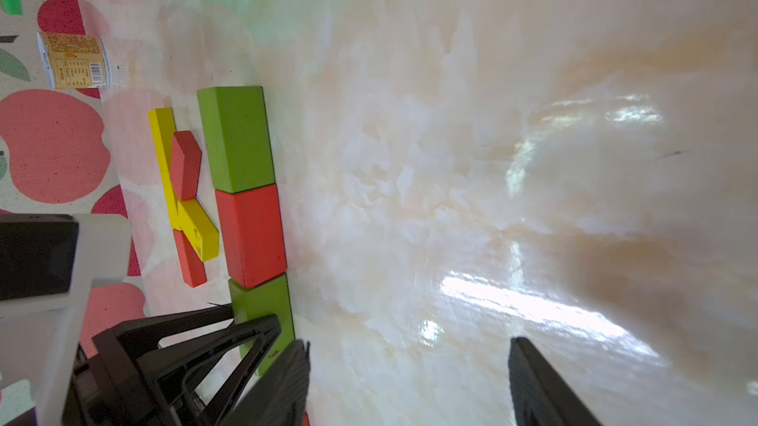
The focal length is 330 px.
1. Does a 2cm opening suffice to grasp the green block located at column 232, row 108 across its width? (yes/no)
no
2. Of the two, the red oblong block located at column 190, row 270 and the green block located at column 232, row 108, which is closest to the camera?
the green block
